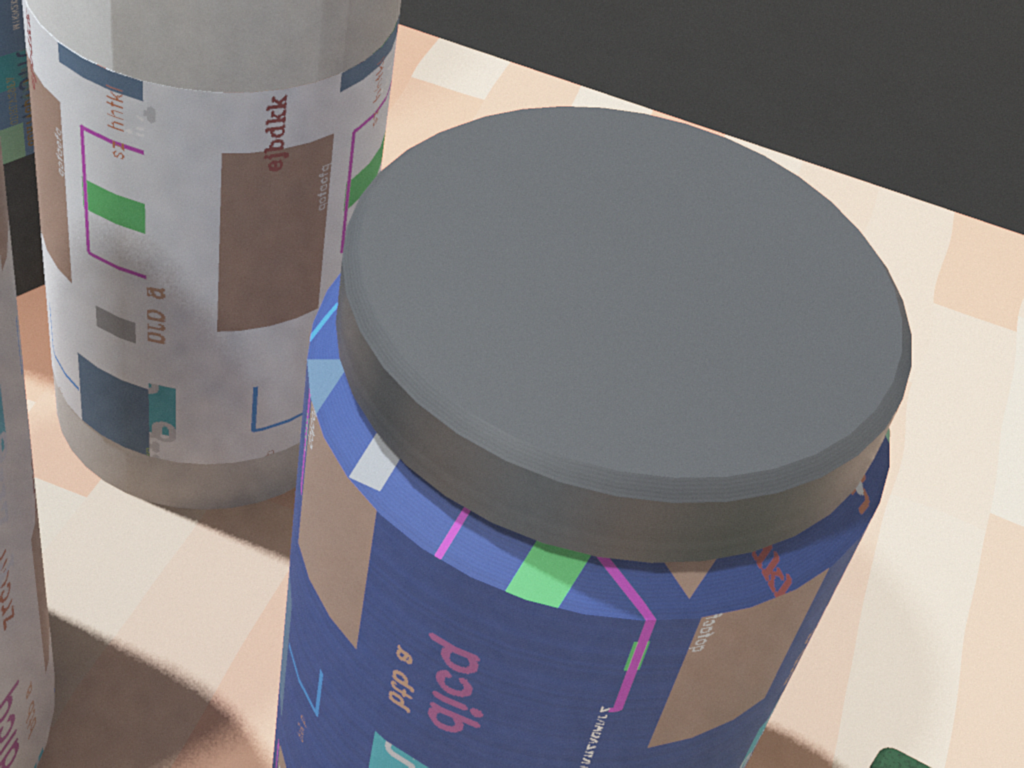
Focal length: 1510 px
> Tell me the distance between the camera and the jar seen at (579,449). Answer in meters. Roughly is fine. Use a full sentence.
The jar seen at (579,449) sits 0.17 m from the camera.
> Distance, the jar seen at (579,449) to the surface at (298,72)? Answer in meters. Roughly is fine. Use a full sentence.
The distance separating the jar seen at (579,449) and the surface at (298,72) is roughly 0.11 m.
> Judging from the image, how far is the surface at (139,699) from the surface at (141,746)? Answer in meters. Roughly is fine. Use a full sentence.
Measured point to point, the surface at (139,699) and the surface at (141,746) are 0.01 m apart.
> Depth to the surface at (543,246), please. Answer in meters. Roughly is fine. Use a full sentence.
The distance from the camera to the surface at (543,246) is 0.19 m.
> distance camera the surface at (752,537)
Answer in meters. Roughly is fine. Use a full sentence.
The surface at (752,537) lies at roughly 0.18 m from the camera.
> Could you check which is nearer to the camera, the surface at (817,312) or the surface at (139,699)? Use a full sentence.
Between the surface at (817,312) and the surface at (139,699), the one more in the foreground is the surface at (817,312).
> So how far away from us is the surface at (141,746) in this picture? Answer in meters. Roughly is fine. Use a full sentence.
The camera depth at the surface at (141,746) is 0.28 m.
